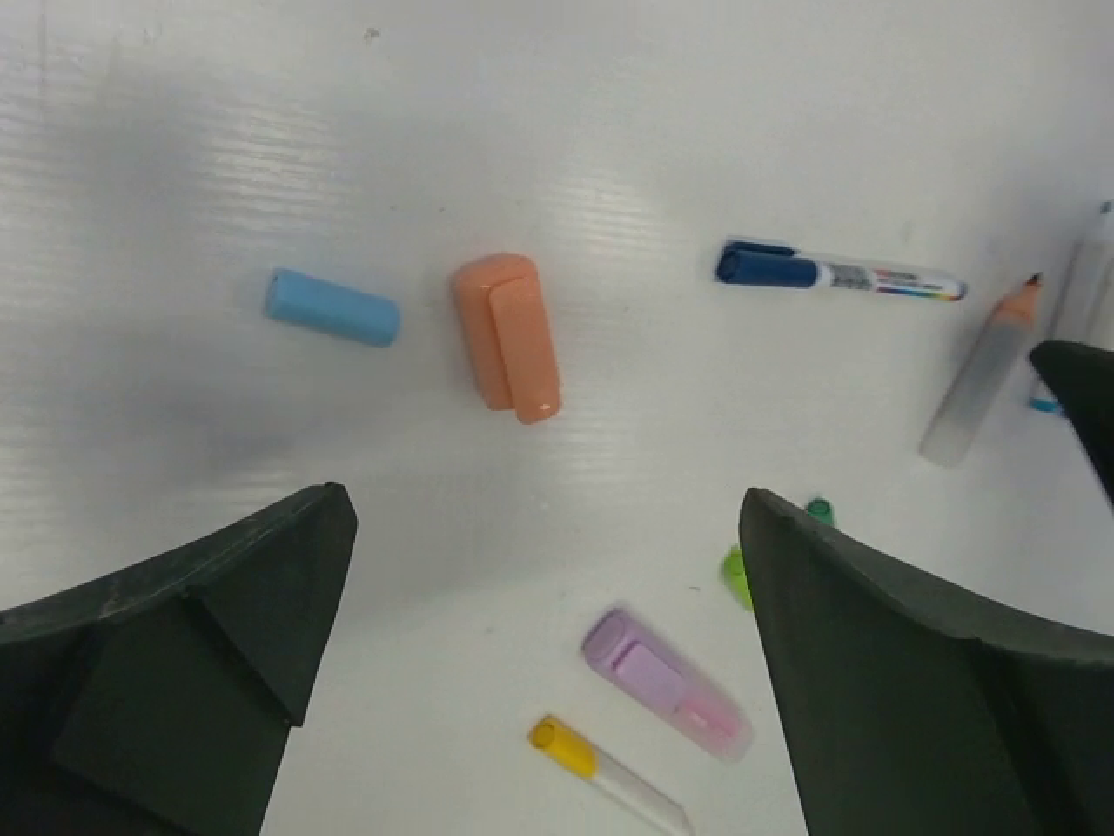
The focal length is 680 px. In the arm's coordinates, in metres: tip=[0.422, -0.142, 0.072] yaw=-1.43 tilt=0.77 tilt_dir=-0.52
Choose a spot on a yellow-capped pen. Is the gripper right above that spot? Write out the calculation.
Yellow-capped pen: pixel (550, 735)
Going straight down, the gripper lands at: (447, 427)
Error right in the picture ≈ 0.033 m
Error up in the picture ≈ -0.125 m
Picture right, in the arm's axes = (cos(yaw), sin(yaw)) = (cos(-1.43), sin(-1.43)) = (0.140, -0.990)
Picture up, in the arm's axes = (-sin(yaw), cos(yaw)) = (0.990, 0.140)
Move = error right × picture right + error up × picture up = 0.033 × (0.140, -0.990) + (-0.125) × (0.990, 0.140) = (-0.119, -0.050) m
Target = tip + move = (0.422, -0.142) + (-0.119, -0.050) = (0.303, -0.192) m
Distance to move = √((-0.119)² + (-0.050)²) = 0.129 m
Lined up (within 0.02 m)? 0.129 ≥ 0.02, so no
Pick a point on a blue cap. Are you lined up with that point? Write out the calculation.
Blue cap: pixel (303, 300)
Going straight down, the gripper lands at: (447, 427)
Error right in the picture ≈ -0.037 m
Error up in the picture ≈ 0.041 m
Picture right, in the arm's axes = (cos(yaw), sin(yaw)) = (cos(-1.43), sin(-1.43)) = (0.140, -0.990)
Picture up, in the arm's axes = (-sin(yaw), cos(yaw)) = (0.990, 0.140)
Move = error right × picture right + error up × picture up = -0.037 × (0.140, -0.990) + 0.041 × (0.990, 0.140) = (0.035, 0.042) m
Target = tip + move = (0.422, -0.142) + (0.035, 0.042) = (0.457, -0.100) m
Distance to move = √(0.035² + 0.042²) = 0.055 m
Lined up (within 0.02 m)? 0.055 ≥ 0.02, so no
